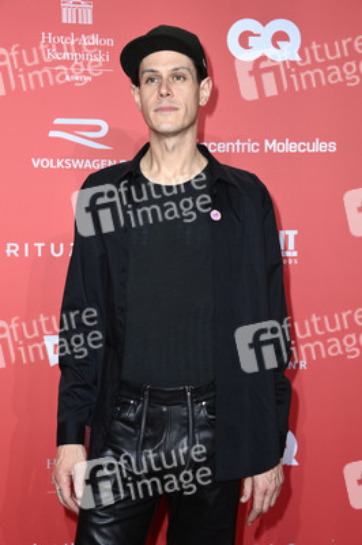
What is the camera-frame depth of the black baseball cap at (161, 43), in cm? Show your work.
Edges: (119, 56), (206, 57)
Physical size across the line of sight ≈ 20.4 cm
Apparent size = √((206 − 119)² + (57 − 56)²) = 87 px
Focal length ≈ 1060 px
Depth = focal length × physical size ÷ apparent size = 1060 × 20.4 ÷ 87 = 248.6 cm
